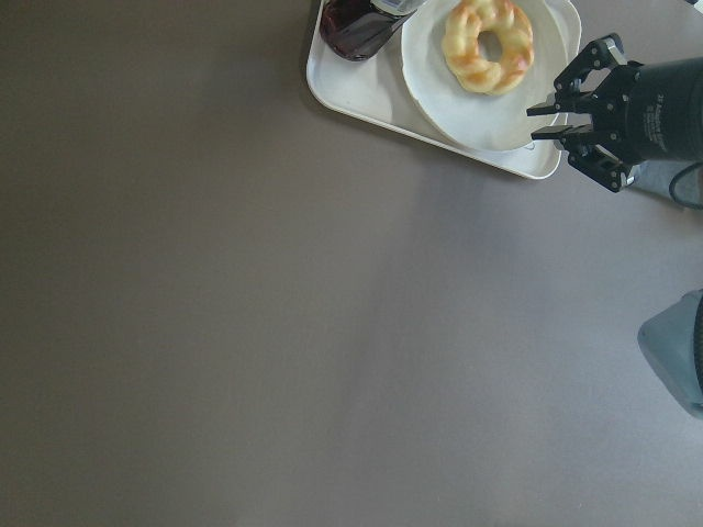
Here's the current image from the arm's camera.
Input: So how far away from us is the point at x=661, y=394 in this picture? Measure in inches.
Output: 25.6in
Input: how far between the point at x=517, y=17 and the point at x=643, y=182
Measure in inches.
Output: 10.3in
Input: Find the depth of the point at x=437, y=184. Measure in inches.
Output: 21.3in
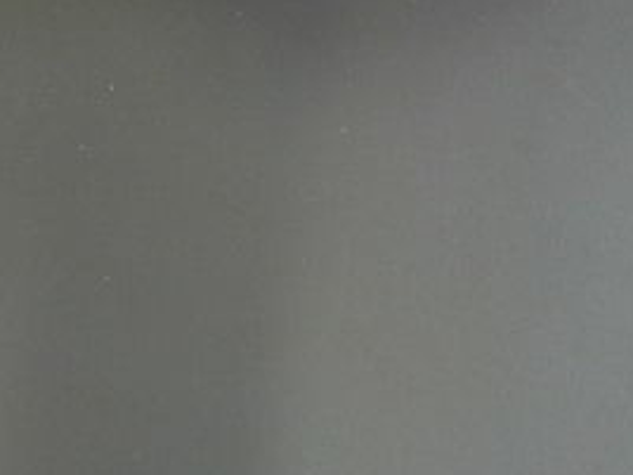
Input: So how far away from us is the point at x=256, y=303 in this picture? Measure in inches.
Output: 15.9in
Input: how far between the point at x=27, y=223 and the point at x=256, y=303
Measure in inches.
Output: 3.5in
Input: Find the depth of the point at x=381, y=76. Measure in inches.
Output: 15.7in
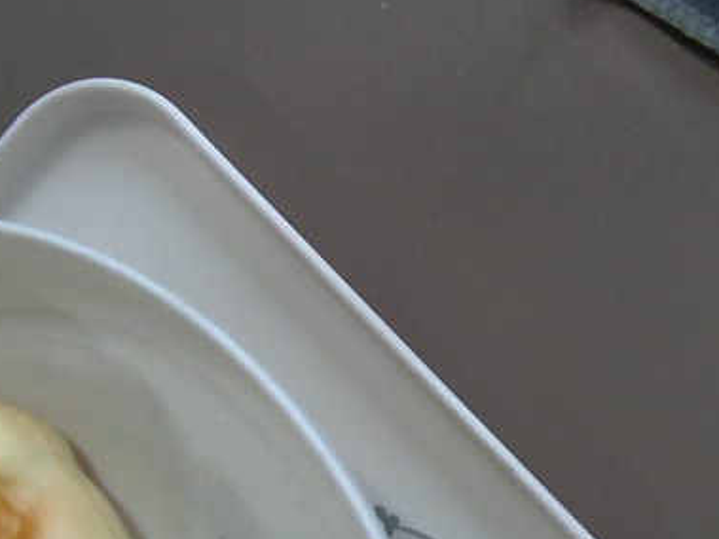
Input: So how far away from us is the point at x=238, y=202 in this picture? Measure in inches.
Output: 9.4in
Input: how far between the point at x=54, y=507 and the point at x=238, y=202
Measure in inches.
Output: 3.8in
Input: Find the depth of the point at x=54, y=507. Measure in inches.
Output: 6.8in
